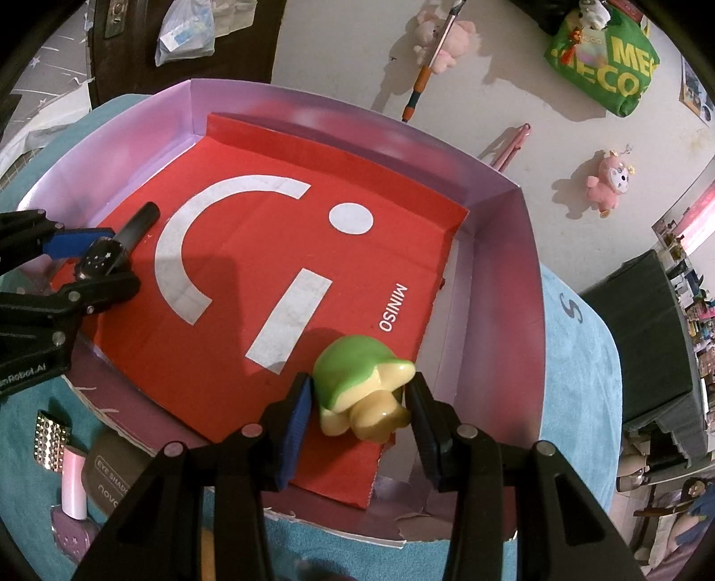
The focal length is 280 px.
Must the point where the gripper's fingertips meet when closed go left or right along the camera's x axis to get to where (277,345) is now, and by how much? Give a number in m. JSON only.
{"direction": "left", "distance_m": 0.044}

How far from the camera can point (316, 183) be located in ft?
0.66

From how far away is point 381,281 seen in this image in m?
0.17

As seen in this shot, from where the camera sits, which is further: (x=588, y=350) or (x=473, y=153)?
(x=473, y=153)

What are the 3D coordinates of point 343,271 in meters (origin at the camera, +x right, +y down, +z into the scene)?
(-0.009, -0.024, 0.171)

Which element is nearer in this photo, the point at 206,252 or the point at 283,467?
the point at 283,467

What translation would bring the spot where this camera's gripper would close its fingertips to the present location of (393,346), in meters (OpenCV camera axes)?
(0.019, -0.016, 0.026)

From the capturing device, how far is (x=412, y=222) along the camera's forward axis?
7.99 inches

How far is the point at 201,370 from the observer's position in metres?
0.12

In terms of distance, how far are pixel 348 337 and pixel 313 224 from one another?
0.327 ft

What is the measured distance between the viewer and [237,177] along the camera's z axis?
0.617 feet

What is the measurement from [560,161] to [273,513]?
1.16 m

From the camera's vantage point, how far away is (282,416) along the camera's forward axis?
0.08 m

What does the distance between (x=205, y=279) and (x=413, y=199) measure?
0.525ft

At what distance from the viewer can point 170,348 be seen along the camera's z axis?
0.12 meters

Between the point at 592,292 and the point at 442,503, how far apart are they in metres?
1.42

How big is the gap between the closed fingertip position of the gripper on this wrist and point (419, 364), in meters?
0.04

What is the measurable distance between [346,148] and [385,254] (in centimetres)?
9.4

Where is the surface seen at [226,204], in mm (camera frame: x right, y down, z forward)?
(-97, -78, 174)

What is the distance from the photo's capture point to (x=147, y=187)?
0.16 m

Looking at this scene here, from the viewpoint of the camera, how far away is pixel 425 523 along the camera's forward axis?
0.09m

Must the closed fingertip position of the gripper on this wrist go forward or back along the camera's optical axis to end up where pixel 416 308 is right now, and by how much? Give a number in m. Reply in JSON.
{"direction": "forward", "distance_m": 0.041}

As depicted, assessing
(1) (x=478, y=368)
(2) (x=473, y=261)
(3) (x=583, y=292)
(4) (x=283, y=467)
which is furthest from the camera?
(3) (x=583, y=292)

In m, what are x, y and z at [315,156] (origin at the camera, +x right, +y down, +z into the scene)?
(-0.035, -0.125, 0.195)

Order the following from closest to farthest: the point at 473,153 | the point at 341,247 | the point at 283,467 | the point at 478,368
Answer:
the point at 283,467 → the point at 478,368 → the point at 341,247 → the point at 473,153

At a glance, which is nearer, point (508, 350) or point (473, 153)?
point (508, 350)

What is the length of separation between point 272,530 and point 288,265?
0.15 m
